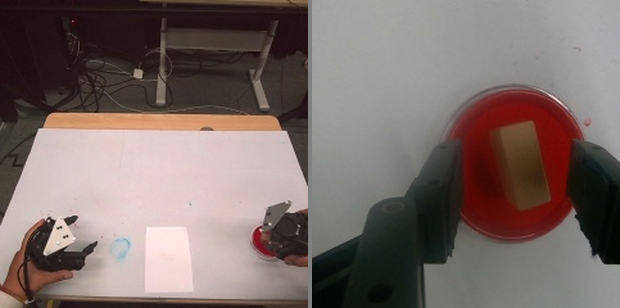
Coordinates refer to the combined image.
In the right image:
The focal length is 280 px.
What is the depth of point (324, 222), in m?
0.135
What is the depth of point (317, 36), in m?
0.125
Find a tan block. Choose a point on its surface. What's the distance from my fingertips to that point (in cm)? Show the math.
Where the fingertips would meet: pixel (515, 170), depth ≈ 11.2 cm
Tan block: pixel (520, 162), depth ≈ 11.9 cm
Forward = object depth − fingertip depth = 11.9 − 11.2 = 0.7 cm
Right of the fingertips ≈ 0.3 cm
Down from the fingertips ≈ -0.3 cm
Distance = √(forward² + right² + down²) = √(0.7² + 0.3² + (-0.3)²) = 0.8 cm
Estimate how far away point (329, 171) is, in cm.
13.3
